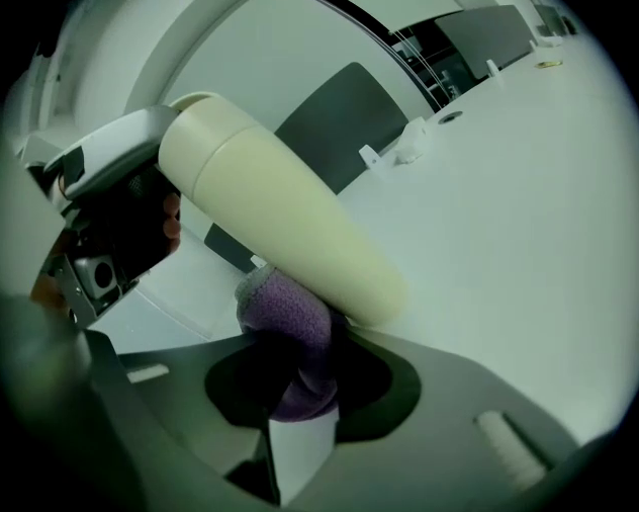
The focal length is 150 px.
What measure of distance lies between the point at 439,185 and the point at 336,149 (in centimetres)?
31.6

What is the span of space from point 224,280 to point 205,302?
0.170m

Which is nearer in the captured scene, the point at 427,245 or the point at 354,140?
the point at 427,245

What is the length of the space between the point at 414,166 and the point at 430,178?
0.226 feet

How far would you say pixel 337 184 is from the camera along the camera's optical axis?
431 mm

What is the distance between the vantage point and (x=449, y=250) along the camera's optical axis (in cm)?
10.7

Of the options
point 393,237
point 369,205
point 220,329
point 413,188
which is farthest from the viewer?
point 220,329

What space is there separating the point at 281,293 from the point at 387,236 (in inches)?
5.88

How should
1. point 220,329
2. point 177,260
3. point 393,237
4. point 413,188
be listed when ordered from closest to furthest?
point 393,237
point 413,188
point 220,329
point 177,260

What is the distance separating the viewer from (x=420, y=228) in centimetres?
14.6

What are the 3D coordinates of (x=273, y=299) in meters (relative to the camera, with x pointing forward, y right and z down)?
(0.084, -0.026, 0.025)

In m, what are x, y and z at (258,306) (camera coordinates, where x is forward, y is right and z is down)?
(0.082, -0.035, 0.029)

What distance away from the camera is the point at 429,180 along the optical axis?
0.564ft

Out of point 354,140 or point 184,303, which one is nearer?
point 354,140

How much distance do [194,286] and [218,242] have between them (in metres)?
0.333

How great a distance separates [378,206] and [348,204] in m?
0.112

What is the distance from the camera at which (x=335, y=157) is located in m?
0.382

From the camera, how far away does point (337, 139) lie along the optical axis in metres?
0.351

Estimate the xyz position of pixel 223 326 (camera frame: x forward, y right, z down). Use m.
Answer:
(0.509, -0.370, 0.275)

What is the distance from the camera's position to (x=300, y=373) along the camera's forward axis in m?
0.094

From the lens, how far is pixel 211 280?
2.411 feet

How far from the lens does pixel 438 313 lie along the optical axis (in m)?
0.090

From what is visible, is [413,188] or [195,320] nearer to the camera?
[413,188]
